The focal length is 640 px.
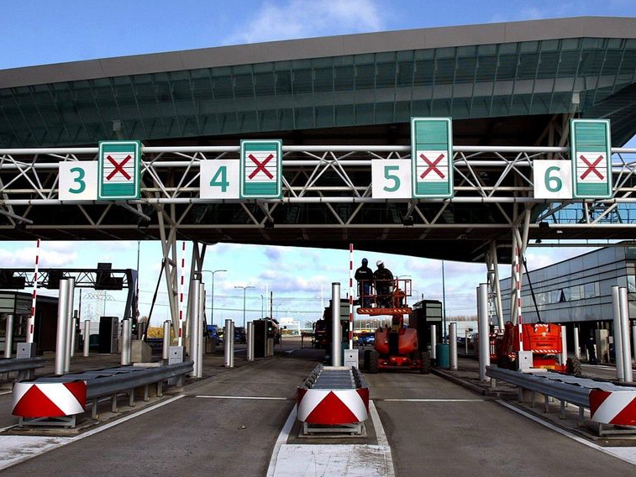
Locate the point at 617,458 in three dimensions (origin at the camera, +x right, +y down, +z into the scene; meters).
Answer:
(3.78, 2.78, 8.01)

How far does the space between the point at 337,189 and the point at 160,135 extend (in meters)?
8.99

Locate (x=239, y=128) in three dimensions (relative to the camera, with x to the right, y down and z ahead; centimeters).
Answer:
(-312, -432, 2523)

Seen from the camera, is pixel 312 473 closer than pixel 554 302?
Yes

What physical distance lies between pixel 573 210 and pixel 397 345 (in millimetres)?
12811

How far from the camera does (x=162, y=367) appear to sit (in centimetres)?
1399

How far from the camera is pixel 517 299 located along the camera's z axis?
2298 centimetres

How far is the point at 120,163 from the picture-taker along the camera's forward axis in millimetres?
19087

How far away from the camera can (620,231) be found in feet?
104

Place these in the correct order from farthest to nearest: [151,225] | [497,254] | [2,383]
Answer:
[497,254] > [151,225] > [2,383]

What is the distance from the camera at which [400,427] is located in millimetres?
10706

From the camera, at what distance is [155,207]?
24.5m

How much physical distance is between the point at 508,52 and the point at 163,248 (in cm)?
1585

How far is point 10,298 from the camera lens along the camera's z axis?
117 ft

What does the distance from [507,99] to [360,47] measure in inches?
228

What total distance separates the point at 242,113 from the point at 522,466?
19641 mm

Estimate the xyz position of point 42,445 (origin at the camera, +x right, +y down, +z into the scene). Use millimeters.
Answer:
(-3712, 2790, 8545)

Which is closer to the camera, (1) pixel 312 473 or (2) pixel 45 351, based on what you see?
(1) pixel 312 473

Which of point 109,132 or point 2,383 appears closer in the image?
point 2,383

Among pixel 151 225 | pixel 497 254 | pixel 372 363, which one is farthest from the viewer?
pixel 497 254

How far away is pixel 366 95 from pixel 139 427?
16.7m

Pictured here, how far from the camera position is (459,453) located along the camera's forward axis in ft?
27.8

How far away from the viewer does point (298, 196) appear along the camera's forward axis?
2116cm
